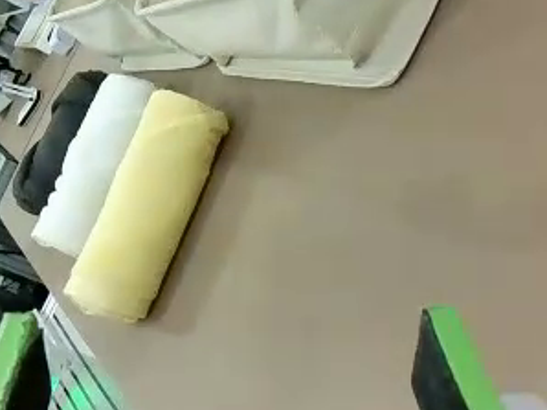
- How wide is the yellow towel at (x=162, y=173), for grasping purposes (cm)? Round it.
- 7 cm
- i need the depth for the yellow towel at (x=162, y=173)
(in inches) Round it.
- 23 in
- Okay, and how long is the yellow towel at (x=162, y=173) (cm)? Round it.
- 20 cm
